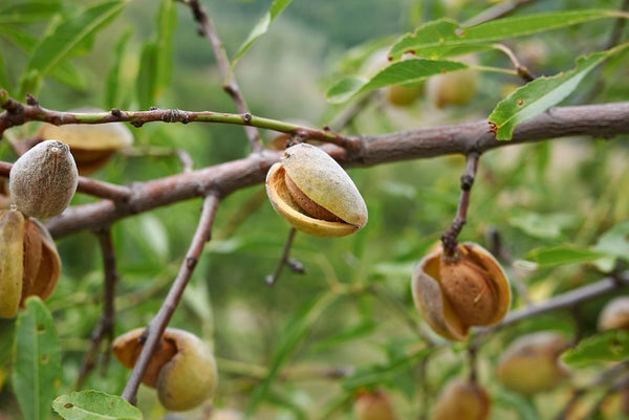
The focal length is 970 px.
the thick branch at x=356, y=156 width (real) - 0.01 m
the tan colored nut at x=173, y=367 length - 0.04 m
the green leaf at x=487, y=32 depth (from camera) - 0.36 m
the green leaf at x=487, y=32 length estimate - 0.08 m
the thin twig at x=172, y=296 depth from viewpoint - 0.32 m
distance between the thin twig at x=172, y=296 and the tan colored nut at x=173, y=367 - 0.04 m
